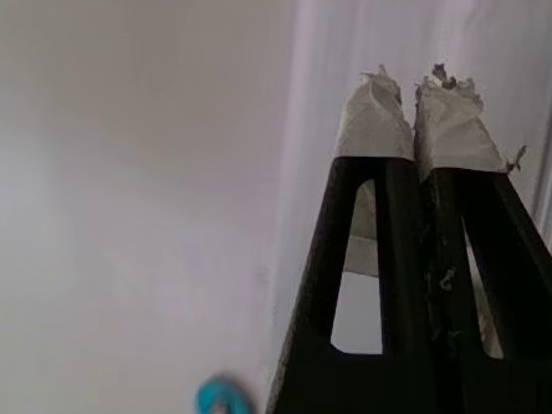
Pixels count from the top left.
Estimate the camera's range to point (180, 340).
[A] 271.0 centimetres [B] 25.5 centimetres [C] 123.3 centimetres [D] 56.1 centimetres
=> [D] 56.1 centimetres
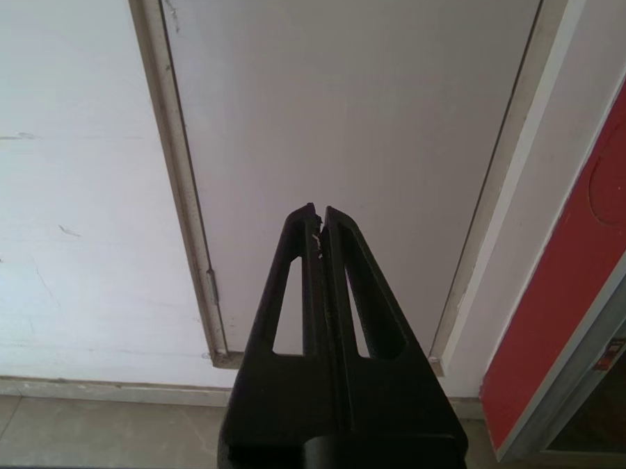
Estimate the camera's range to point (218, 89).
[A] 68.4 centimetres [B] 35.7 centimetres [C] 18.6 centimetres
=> [A] 68.4 centimetres
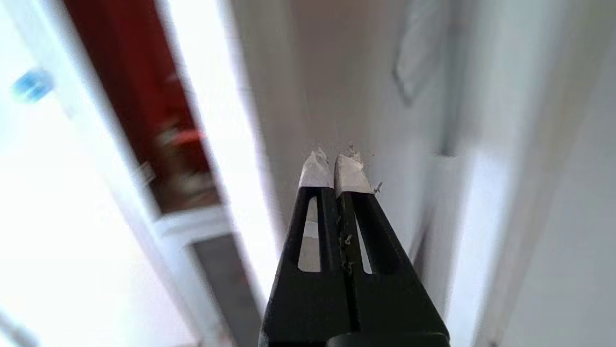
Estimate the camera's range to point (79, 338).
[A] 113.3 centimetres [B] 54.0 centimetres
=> [A] 113.3 centimetres
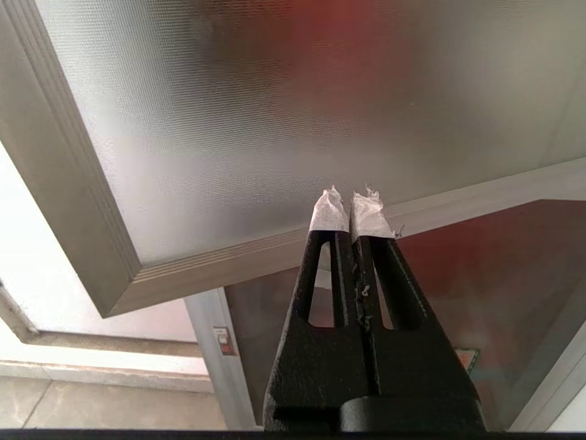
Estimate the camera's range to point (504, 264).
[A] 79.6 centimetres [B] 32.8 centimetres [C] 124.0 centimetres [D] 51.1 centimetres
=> [D] 51.1 centimetres
